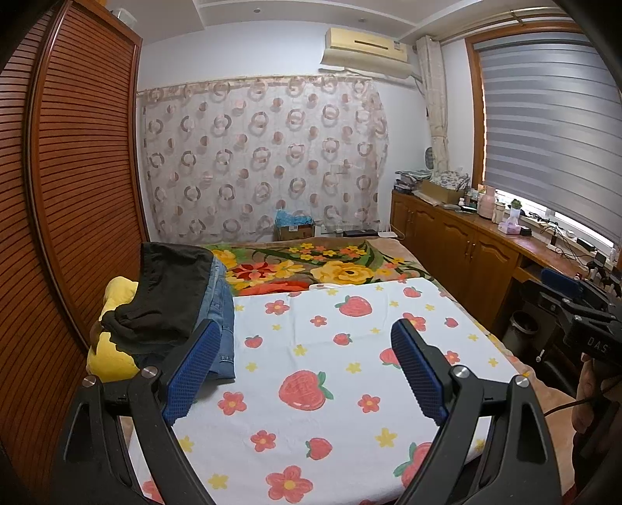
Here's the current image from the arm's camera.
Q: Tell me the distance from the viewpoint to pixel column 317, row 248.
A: 1.45 m
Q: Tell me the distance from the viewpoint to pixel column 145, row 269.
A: 0.34 m
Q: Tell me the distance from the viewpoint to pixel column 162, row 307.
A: 0.30 m
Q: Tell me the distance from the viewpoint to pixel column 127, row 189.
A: 0.88 m
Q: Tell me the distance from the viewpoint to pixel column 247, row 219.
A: 2.08 m
